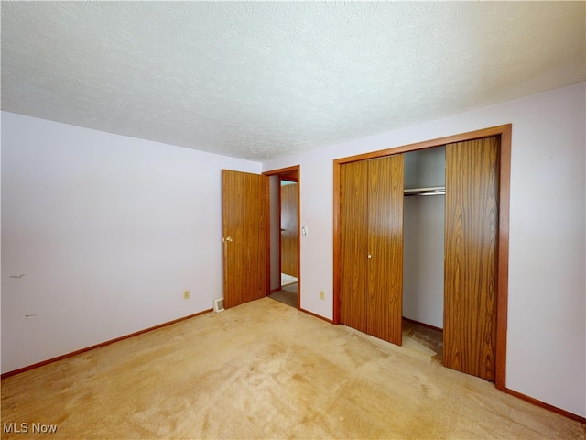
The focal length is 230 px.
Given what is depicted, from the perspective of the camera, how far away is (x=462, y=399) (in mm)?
1655

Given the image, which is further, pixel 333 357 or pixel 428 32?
pixel 333 357

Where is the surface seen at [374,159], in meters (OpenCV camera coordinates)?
(0.88, -0.65, 2.46)

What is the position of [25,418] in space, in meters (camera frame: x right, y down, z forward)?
(-1.77, 1.31, 1.49)

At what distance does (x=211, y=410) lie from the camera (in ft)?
5.11

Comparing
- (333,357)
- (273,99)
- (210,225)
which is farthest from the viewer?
(210,225)

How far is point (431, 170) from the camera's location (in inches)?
105

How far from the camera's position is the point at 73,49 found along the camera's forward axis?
1.15 metres

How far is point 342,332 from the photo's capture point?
2.60 metres

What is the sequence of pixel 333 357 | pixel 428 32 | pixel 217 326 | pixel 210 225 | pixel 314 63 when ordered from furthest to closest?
pixel 210 225, pixel 217 326, pixel 333 357, pixel 314 63, pixel 428 32

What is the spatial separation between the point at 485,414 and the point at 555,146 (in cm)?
187

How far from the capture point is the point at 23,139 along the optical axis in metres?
1.93

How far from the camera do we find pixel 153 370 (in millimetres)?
1957

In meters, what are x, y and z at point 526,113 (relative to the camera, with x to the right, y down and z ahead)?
(1.67, -0.76, 1.62)

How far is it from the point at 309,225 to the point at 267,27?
2.27 meters

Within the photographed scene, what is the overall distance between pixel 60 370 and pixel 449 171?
3785 millimetres

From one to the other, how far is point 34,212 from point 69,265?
547 mm

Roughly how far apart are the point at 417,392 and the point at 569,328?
3.57 feet

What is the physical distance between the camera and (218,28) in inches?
40.1

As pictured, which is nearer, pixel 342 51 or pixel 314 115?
pixel 342 51

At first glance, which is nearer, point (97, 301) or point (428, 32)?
point (428, 32)

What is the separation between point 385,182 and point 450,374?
5.87 ft

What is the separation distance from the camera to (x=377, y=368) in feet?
6.54
